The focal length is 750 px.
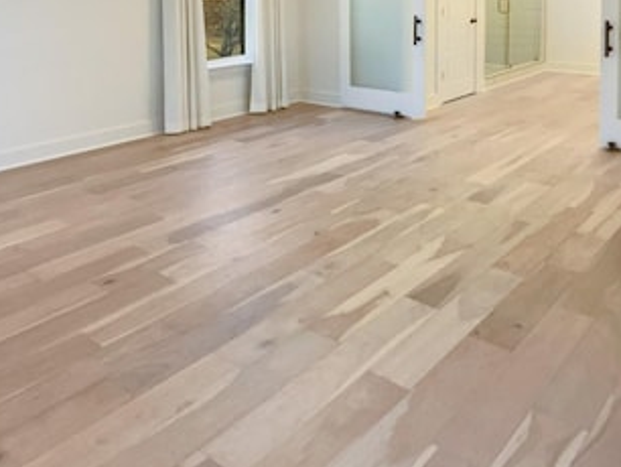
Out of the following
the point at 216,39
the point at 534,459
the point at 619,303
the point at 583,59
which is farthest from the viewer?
the point at 583,59

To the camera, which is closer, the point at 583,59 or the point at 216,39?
the point at 216,39

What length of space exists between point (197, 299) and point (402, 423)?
138cm

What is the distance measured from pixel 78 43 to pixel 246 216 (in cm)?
277

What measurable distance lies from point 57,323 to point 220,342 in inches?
30.6

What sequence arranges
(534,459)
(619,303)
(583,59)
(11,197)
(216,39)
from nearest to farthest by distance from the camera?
(534,459) → (619,303) → (11,197) → (216,39) → (583,59)

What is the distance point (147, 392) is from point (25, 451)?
478mm

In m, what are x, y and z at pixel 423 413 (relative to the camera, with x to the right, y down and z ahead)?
(0.39, 0.62, 2.60)

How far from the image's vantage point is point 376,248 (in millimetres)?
4218

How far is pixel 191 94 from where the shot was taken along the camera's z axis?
24.2ft

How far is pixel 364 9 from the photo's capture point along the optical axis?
8209 mm

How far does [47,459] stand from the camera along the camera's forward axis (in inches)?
94.4

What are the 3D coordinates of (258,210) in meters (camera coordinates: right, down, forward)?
(-0.34, -0.16, 4.96)

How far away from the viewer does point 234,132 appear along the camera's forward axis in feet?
24.1

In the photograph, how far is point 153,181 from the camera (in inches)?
224

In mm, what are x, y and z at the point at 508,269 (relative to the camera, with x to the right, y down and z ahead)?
(1022, 182, 3870)

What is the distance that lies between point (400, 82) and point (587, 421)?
19.5 ft

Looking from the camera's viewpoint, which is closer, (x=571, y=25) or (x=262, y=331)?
(x=262, y=331)

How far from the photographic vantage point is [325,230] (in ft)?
14.9

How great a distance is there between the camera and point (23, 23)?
606cm

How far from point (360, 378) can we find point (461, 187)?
284 centimetres

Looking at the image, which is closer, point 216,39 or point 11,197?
point 11,197

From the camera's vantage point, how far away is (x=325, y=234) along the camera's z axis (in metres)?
4.46
